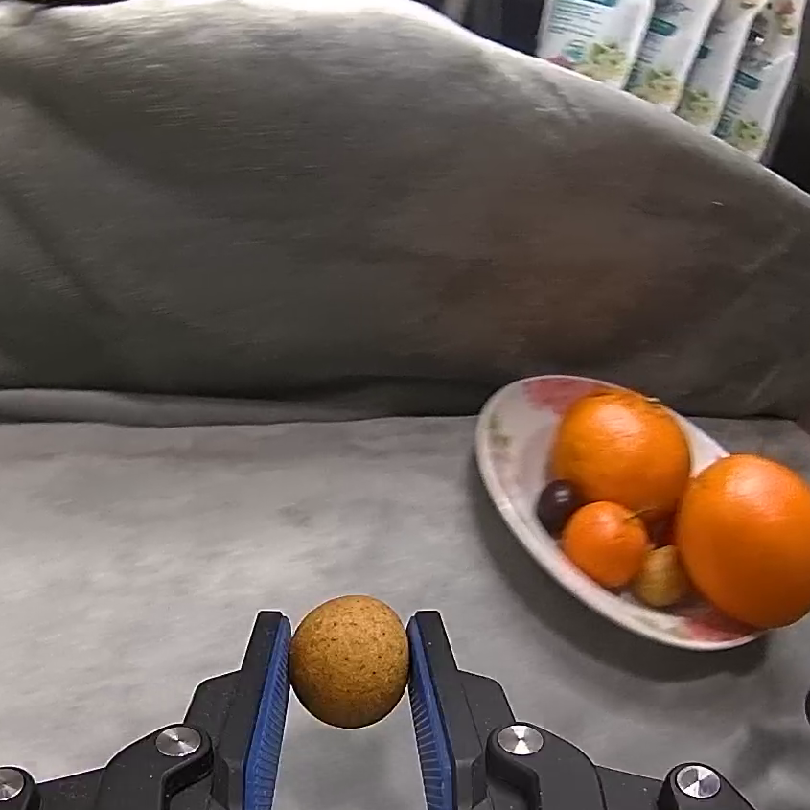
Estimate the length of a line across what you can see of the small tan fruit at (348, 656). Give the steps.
Actual size ≈ 2.6 cm
Endpoints: (348, 596), (348, 728)
Size in pixels = 728 - 596 = 132 px
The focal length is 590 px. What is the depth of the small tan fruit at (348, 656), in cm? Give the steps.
Depth = focal length · actual size / size in pixels = 590 · 2.6 / 132 = 11.6 cm
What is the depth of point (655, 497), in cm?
24.1
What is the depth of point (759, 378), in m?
0.377
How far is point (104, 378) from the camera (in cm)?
26.2
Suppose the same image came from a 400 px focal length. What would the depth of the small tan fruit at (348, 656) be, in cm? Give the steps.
Depth = focal length · actual size / size in pixels = 400 · 2.6 / 132 = 7.9 cm
